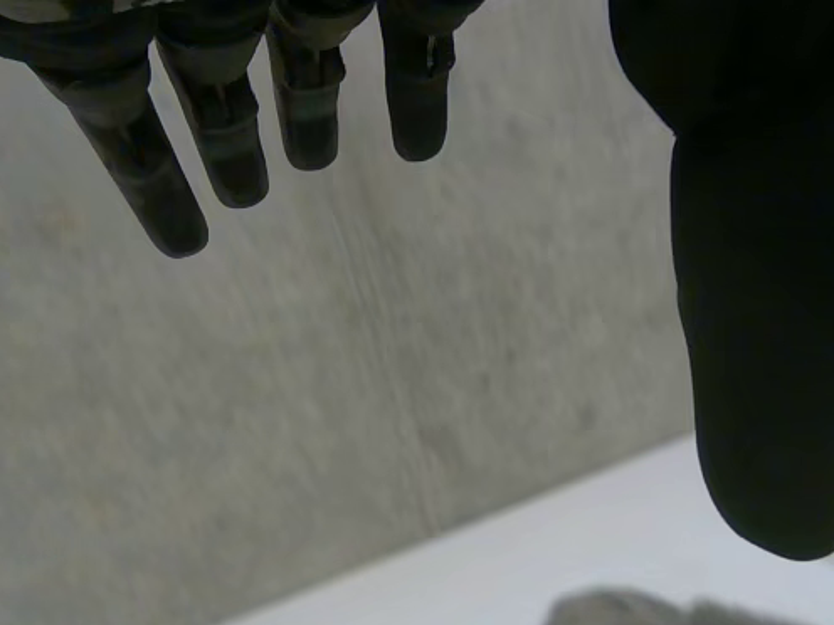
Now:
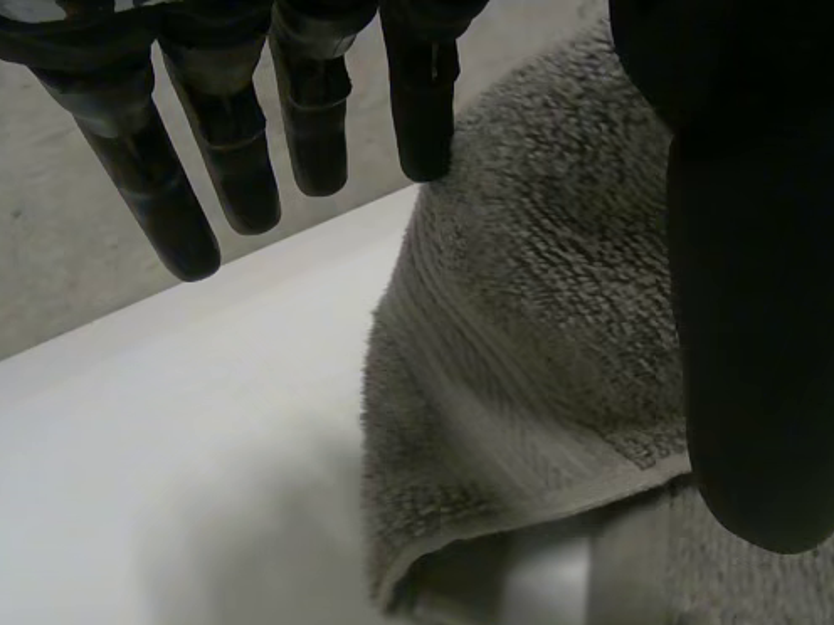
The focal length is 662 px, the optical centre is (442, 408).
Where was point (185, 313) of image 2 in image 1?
[338, 624]
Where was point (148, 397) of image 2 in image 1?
out of view
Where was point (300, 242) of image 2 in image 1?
[442, 552]
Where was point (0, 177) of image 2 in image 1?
[213, 494]
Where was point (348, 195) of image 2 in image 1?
[489, 503]
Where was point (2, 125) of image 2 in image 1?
[222, 456]
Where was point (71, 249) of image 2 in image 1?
[254, 549]
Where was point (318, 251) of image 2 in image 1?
[458, 570]
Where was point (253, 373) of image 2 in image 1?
out of view
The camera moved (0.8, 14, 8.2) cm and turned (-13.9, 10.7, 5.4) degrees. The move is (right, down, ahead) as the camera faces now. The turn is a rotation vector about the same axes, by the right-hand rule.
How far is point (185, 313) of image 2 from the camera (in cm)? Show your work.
Same point in image 1: (338, 624)
Lens distortion: small
Corrected for the turn = (338, 624) rotated by (13.9, -10.7, -5.4) degrees = (228, 476)
Disparity in y = 476 − 313 = 163 px
Pixels from centre = 476 − 408 = 68 px
Depth = (focal length × move down − pixels from centre × move ahead) ÷ disparity = (662 × 14 − 68 × 8.2) ÷ 163 = (9268 − 557.6) ÷ 163 = 8710.4 ÷ 163 = 53.4 cm
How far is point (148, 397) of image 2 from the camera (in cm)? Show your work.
Same point in image 1: out of view, so can't triangulate
Depth by eye ≈ 41.4 cm
